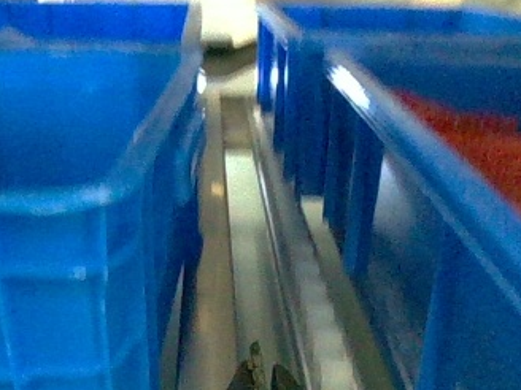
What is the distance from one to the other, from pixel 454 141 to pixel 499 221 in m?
0.349

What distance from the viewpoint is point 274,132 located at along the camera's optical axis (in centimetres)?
87.1

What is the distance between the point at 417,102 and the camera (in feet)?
2.132

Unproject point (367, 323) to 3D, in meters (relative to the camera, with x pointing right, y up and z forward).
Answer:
(0.079, -0.098, 0.485)

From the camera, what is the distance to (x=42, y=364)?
0.247 metres

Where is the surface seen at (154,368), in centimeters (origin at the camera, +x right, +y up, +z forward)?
(-5.4, -8.8, 31.4)

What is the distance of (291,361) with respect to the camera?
1.427ft

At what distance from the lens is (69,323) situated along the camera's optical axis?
0.241 m

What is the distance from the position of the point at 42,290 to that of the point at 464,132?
0.477 m

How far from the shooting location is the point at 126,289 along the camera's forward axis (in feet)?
0.852

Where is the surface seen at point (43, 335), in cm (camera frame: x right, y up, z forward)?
(-8.6, -5.6, 24.2)

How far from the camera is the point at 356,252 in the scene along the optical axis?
48.5 cm

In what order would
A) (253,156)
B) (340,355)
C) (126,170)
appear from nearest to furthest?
1. (126,170)
2. (340,355)
3. (253,156)

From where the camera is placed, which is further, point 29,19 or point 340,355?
point 29,19

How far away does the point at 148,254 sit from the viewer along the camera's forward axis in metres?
0.287

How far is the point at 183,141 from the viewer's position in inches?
16.29

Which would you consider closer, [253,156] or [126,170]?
[126,170]

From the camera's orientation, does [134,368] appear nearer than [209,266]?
Yes

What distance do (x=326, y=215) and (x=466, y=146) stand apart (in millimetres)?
150

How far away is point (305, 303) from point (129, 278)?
0.264 m

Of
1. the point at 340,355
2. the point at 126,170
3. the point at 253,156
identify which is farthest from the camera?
the point at 253,156

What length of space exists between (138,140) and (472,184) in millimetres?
149

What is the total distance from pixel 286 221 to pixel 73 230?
468 millimetres
